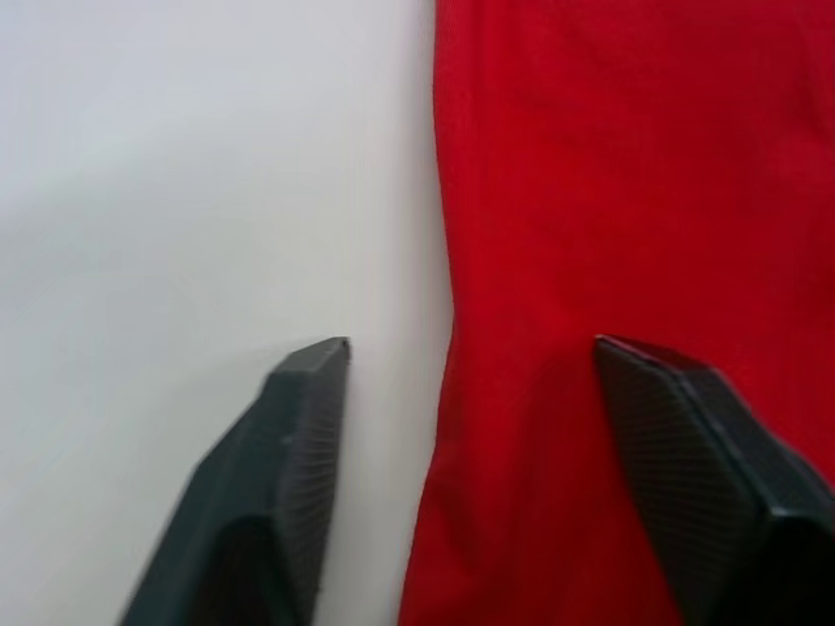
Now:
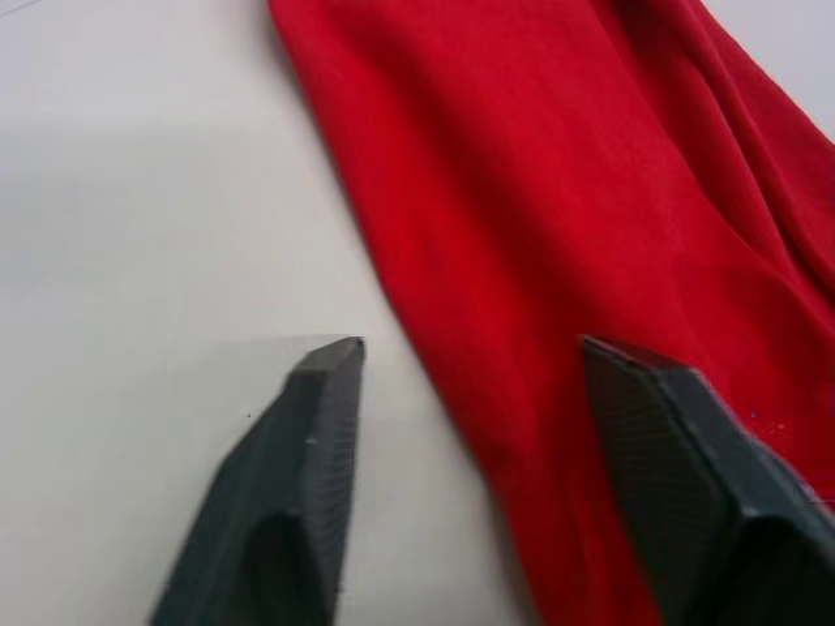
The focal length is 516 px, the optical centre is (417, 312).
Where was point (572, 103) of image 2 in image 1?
out of view
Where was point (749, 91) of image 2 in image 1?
out of view
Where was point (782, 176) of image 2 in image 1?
out of view
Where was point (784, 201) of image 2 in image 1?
out of view
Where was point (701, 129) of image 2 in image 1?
out of view
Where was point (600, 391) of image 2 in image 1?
on the gripper
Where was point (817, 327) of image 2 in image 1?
out of view
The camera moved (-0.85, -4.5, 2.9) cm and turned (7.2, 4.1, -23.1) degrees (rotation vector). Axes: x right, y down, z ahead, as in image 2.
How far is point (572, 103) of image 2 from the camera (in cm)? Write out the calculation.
Same point in image 1: out of view, so can't triangulate
Estimated depth ≈ 12.5 cm
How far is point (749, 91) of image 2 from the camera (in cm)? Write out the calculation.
Same point in image 1: out of view, so can't triangulate
Estimated depth ≈ 13.5 cm
